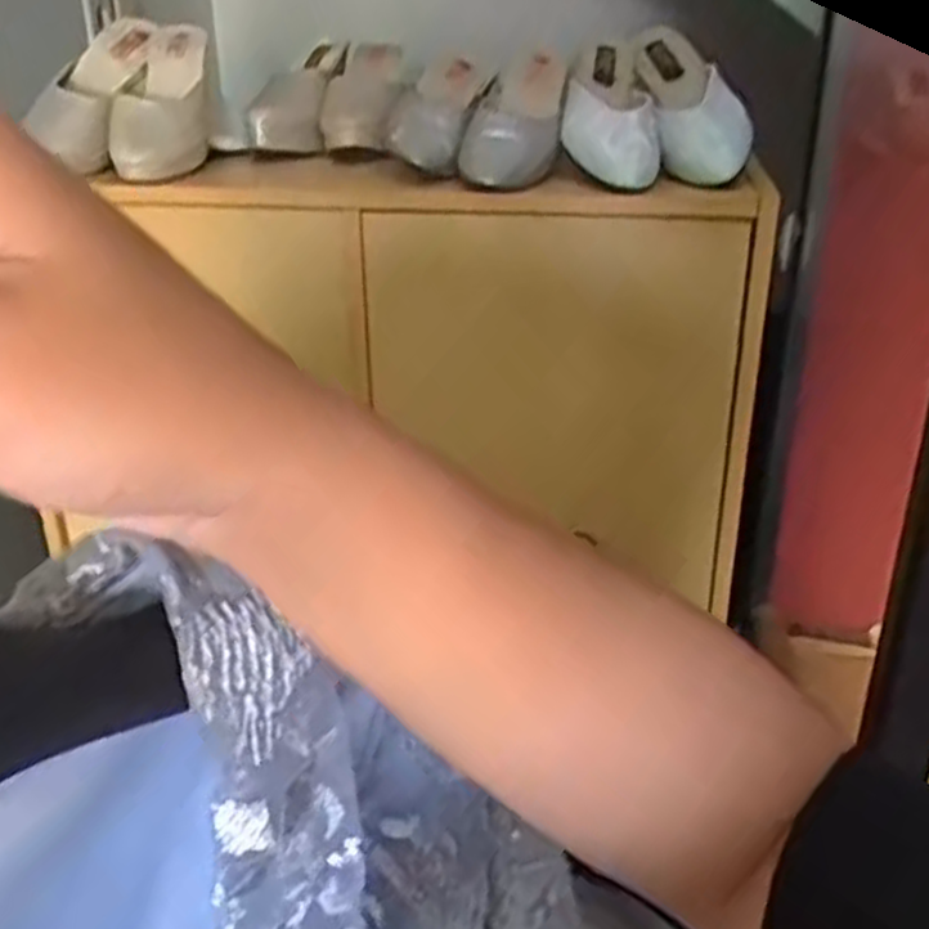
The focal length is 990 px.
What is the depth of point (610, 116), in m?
0.95
